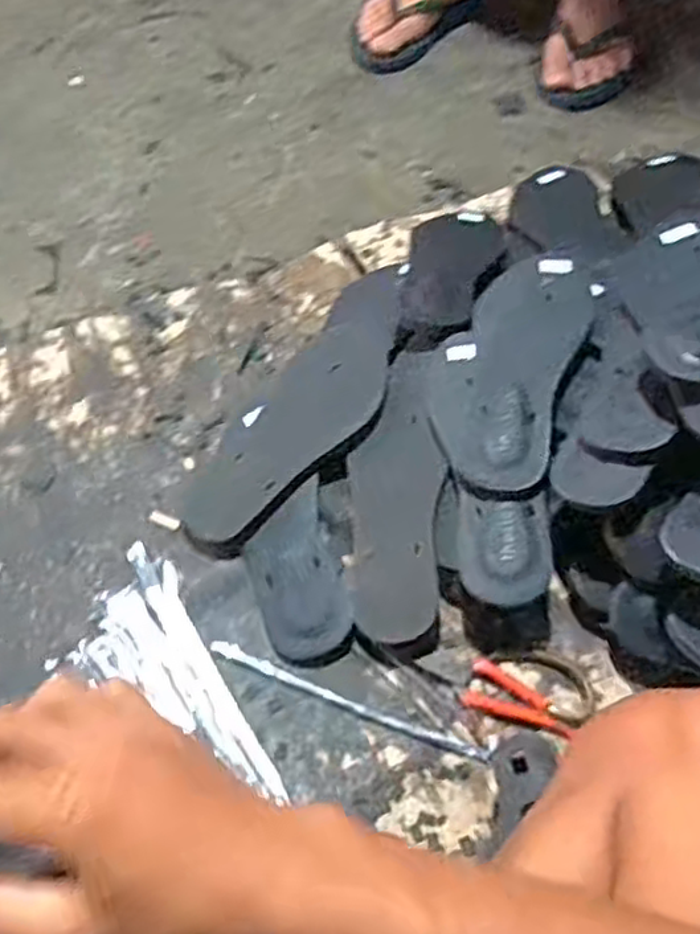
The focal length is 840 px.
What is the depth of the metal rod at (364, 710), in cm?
67.3
